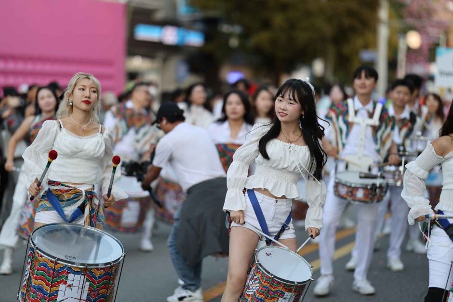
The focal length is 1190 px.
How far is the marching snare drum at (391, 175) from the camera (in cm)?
1203.0
